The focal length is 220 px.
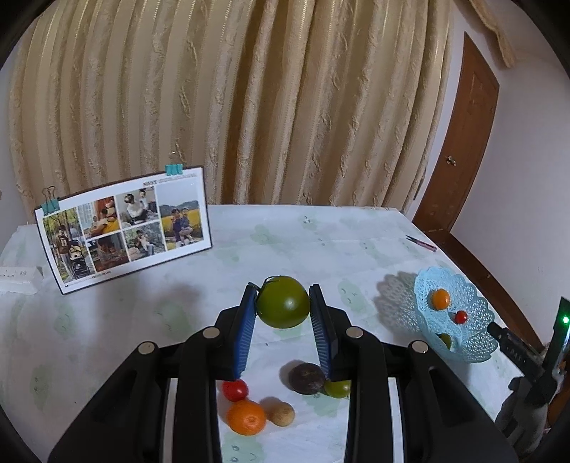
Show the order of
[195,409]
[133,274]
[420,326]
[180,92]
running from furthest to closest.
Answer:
1. [180,92]
2. [133,274]
3. [420,326]
4. [195,409]

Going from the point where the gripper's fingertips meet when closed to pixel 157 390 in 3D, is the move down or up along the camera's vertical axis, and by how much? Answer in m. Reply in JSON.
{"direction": "down", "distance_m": 0.017}

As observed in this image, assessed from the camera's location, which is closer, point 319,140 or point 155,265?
point 155,265

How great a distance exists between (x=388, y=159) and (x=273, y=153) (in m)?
0.644

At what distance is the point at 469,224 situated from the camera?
1805 millimetres

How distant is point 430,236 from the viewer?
190.8 cm

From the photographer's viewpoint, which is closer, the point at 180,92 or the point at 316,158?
the point at 180,92

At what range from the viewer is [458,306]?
31.3cm

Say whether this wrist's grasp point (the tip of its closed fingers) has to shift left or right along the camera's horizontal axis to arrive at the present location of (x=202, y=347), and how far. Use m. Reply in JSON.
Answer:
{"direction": "left", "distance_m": 0.028}

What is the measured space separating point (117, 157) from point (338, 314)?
860 mm

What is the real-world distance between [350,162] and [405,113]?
404 mm

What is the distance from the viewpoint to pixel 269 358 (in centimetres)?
22.9

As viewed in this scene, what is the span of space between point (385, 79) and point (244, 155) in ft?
2.432

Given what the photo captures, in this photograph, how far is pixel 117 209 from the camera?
0.246 meters

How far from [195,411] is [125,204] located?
30.7cm

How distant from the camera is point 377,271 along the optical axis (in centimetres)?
39.5

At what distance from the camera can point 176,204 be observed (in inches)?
12.06

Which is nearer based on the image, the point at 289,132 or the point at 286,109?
the point at 286,109

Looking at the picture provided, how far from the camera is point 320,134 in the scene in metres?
0.854

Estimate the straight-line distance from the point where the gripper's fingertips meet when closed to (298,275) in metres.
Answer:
0.227

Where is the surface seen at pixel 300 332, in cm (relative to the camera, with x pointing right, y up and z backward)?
(2.4, -12.8, -26.6)

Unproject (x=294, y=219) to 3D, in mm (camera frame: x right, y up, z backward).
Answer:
(27, 34, -483)

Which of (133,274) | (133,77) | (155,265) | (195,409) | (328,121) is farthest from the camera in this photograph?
(328,121)

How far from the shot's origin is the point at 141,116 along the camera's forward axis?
0.512m

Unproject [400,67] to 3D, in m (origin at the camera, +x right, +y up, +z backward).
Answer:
(0.548, 0.777, -0.674)

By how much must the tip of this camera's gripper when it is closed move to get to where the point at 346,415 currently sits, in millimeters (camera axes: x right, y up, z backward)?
(72, -167, -45)

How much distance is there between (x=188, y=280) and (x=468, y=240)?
2.736 meters
